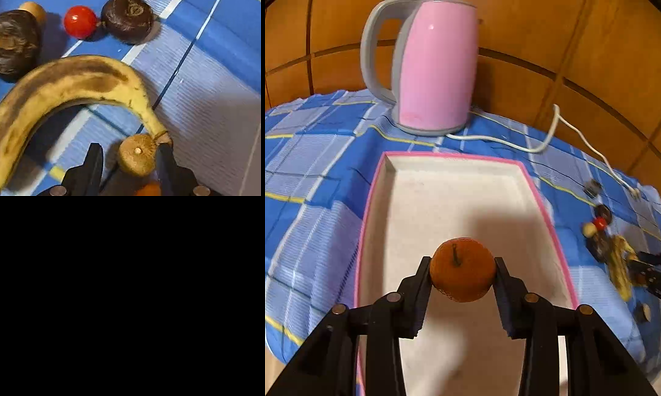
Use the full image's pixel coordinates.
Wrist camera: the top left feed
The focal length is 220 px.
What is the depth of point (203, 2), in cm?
22.5
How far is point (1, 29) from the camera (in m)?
0.127
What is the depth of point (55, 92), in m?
0.123
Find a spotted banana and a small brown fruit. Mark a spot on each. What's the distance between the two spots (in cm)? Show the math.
Spotted banana: pixel (62, 84), depth: about 12.6 cm
Small brown fruit: pixel (137, 156), depth: about 12.6 cm
Difference in the image plane: about 6.1 cm
Depth difference = 12.6 - 12.6 = 0.0 cm
Total distance = sqrt(difference in the image plane^2 + depth difference^2) = sqrt(6.1^2 + 0.0^2) = 6.1 cm
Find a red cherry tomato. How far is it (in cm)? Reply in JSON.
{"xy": [80, 21], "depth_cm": 15.6}
